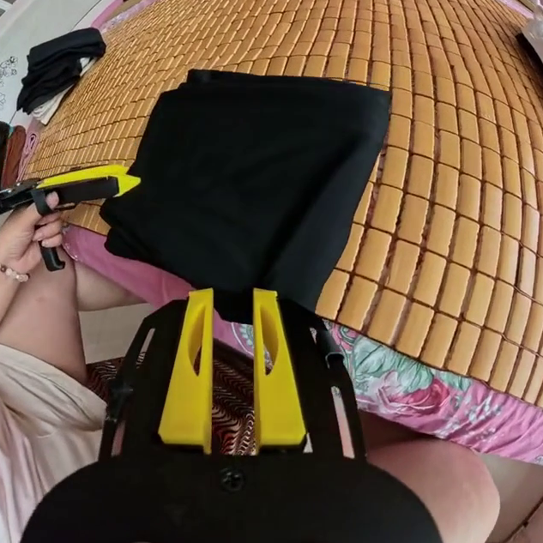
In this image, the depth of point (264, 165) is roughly 183 millimeters.
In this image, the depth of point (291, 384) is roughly 71 millimeters.
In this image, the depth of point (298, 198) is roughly 173 millimeters.
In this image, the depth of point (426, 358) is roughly 135 millimeters.
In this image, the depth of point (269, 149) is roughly 180 millimeters.
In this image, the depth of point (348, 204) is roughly 166 millimeters.
